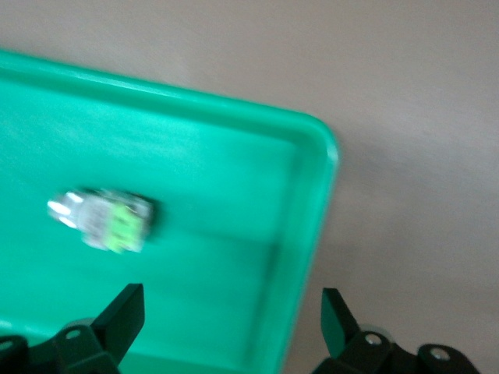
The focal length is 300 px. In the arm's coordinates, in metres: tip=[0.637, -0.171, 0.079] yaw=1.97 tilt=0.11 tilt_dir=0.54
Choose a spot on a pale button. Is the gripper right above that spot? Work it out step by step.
Pale button: at (104, 219)
Where the gripper would land: (237, 247)
Gap right in the image ≈ -0.090 m
Gap up in the image ≈ 0.035 m
Image right, in the arm's axes = (cos(yaw), sin(yaw)) = (cos(1.97), sin(1.97)) = (-0.389, 0.921)
Image up, in the arm's axes = (-sin(yaw), cos(yaw)) = (-0.921, -0.389)
Move = gap right × image right + gap up × image up = -0.090 × (-0.389, 0.921) + 0.035 × (-0.921, -0.389) = (0.003, -0.097) m
Goal = tip + move = (0.637, -0.171) + (0.003, -0.097) = (0.640, -0.268) m
Distance to move = √(0.003² + (-0.097)²) = 0.097 m
Lined up (within 0.02 m)? 0.097 ≥ 0.02, so no
